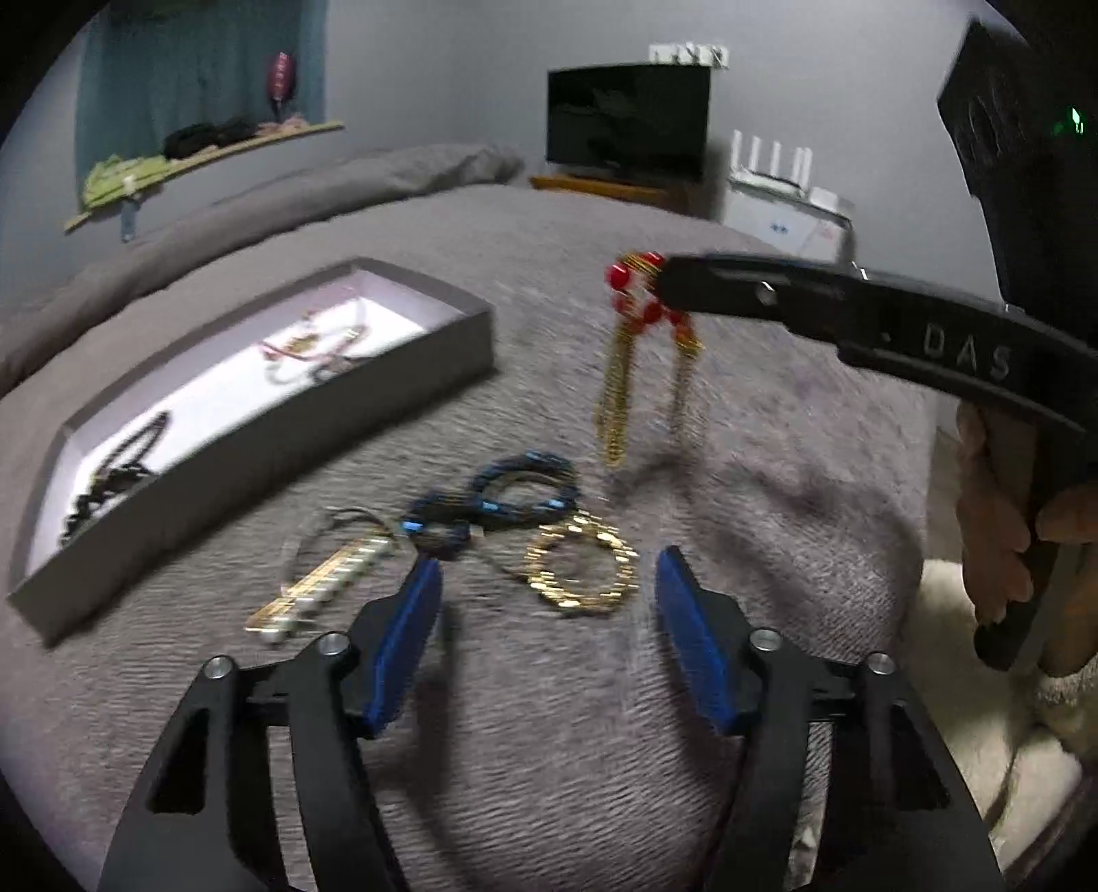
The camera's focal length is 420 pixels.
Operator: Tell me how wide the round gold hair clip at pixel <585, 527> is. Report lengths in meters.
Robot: It's about 0.040 m across.
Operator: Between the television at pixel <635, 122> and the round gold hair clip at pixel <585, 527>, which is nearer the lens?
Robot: The round gold hair clip is nearer.
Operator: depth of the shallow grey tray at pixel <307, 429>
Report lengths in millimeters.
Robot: It's roughly 147 mm from the lens.
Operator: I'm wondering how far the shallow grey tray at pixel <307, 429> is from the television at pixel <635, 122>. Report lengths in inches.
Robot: Around 60.6 in, point to point.
